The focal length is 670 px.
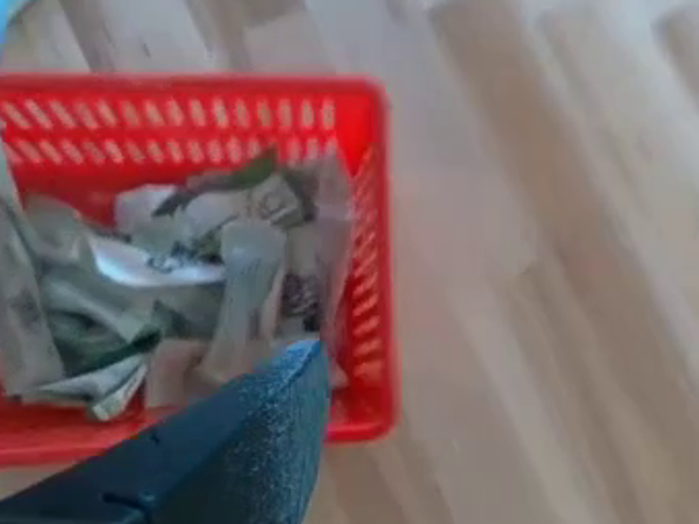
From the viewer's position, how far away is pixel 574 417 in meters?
0.25

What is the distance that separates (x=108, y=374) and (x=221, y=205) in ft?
0.22

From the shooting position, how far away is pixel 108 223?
264 millimetres

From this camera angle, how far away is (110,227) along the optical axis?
0.26 meters

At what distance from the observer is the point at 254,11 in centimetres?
28.3

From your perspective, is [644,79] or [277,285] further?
[644,79]

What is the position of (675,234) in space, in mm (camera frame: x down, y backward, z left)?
(-12, -261, -136)

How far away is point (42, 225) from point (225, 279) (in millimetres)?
65

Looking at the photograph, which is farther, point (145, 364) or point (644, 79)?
point (644, 79)

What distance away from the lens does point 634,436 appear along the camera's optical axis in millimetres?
248

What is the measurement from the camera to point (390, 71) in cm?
27.8

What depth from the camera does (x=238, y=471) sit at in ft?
0.26

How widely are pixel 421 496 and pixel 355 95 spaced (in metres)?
0.14

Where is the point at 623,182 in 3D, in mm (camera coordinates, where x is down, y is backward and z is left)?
(-33, -266, -115)

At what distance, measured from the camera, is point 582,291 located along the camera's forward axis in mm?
259

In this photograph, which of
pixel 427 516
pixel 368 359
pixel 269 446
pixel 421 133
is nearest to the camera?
pixel 269 446

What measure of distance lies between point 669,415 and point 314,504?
140 mm

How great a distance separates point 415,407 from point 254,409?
17.8cm

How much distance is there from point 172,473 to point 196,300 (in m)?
0.17

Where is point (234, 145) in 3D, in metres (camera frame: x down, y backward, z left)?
(-0.042, -0.254, 0.040)

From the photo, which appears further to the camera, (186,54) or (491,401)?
(186,54)

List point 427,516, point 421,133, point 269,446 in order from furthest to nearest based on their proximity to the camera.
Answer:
point 421,133, point 427,516, point 269,446

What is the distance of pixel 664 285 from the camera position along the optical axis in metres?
0.26
